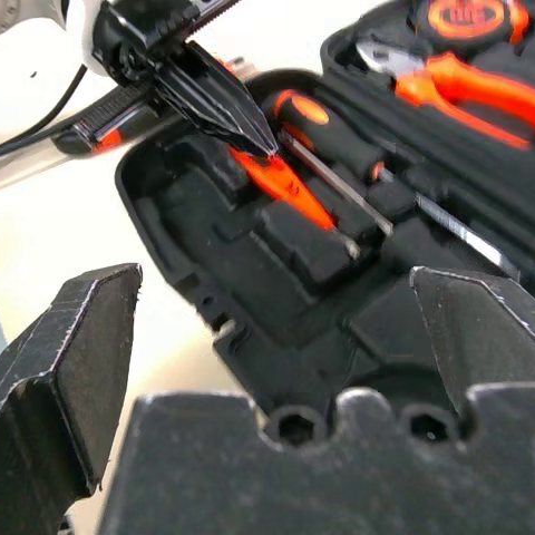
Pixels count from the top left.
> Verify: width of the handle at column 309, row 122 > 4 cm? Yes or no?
No
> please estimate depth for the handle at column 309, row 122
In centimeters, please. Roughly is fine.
25
